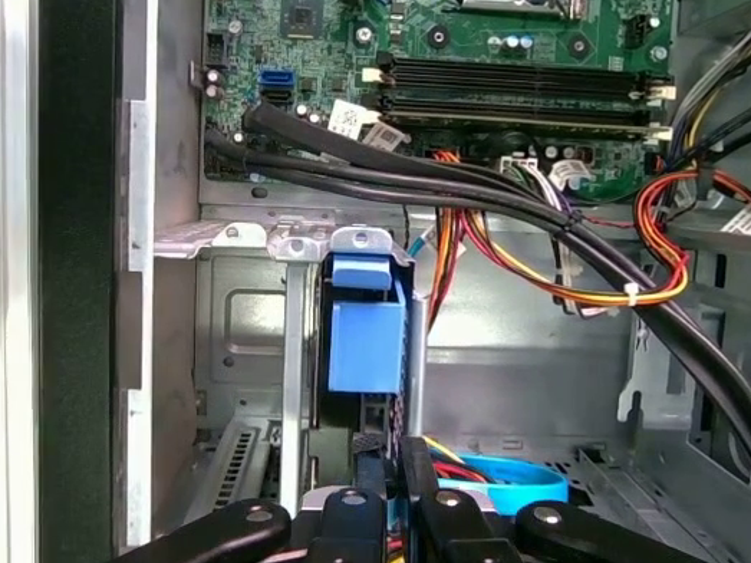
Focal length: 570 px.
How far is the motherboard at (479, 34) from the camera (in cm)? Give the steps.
Real span ≈ 24.3 cm
Edges: (206, 25), (668, 41)
Span in the image = √((668 − 206)² + (41 − 25)²) = 462 px
Depth = focal length × real span ÷ span in the image = 570 × 24.3 ÷ 462 = 30.0 cm
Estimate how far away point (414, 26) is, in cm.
29.4
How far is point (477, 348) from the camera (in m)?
0.33
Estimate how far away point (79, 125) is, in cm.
13.9
